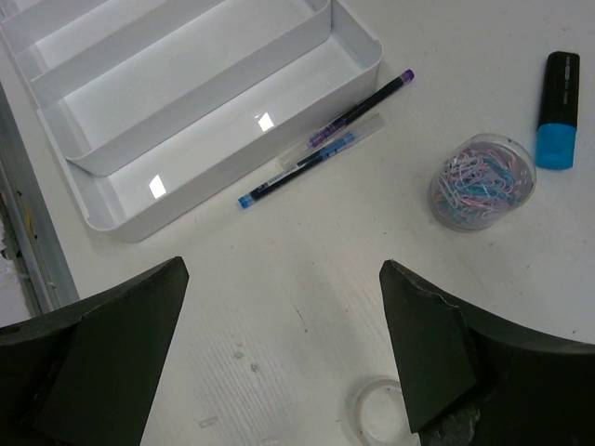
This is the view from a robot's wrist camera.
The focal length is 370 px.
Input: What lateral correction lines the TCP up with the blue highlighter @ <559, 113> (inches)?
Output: Roughly 8.4in right for the blue highlighter @ <559, 113>.
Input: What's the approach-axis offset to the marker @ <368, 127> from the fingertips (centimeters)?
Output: 18.5cm.
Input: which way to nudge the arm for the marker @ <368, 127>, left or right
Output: Looks like right.
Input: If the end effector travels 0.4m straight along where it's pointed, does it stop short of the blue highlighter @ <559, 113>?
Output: no
